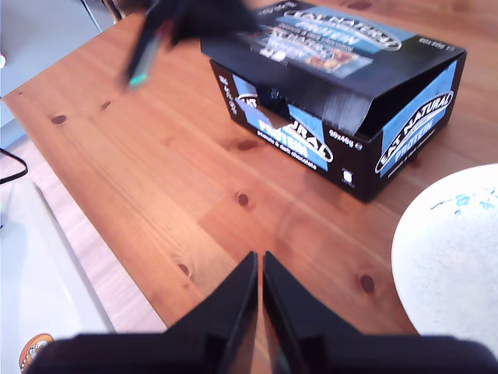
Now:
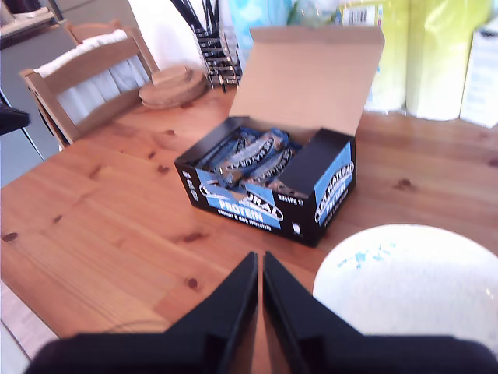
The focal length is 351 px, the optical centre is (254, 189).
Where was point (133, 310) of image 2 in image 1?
[177, 219]
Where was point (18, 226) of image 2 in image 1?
[67, 108]
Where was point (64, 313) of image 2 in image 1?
[107, 210]
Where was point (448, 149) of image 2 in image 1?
out of view
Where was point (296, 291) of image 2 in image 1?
on the gripper
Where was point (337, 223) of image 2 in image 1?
[433, 149]
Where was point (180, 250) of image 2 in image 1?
[231, 158]
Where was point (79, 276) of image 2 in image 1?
[125, 173]
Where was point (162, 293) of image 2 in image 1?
[208, 205]
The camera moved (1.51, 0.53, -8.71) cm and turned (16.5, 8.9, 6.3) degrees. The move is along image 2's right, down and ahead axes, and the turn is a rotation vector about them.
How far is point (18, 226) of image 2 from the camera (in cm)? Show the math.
In image 1: (67, 108)
Lens distortion: small
With the camera's turn undone = (67, 108) rotated by (-16.5, -8.9, -6.3) degrees = (-9, 233)
Parallax in x = -9 − 18 = -27 px
Pixels from centre = -9 − 254 = -263 px
Depth = (focal length × move right − pixels from centre × move ahead) ÷ parallax = (351 × 1.51 − (-263) × (-8.71)) ÷ (-27) = (530.01 − 2290.73) ÷ (-27) = -1760.72 ÷ (-27) = 65.2 cm
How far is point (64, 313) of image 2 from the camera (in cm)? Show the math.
In image 1: (107, 210)
Lens distortion: small
With the camera's turn undone = (107, 210) rotated by (-16.5, -8.9, -6.3) degrees = (34, 346)
Parallax in y = 346 − 313 = 33 px
Pixels from centre = 346 − 189 = 157 px
Depth = (focal length × move down − pixels from centre × move ahead) ÷ parallax = (351 × 0.53 − 157 × (-8.71)) ÷ 33 = (186.03 − (-1367.47)) ÷ 33 = 1553.5 ÷ 33 = 47.1 cm
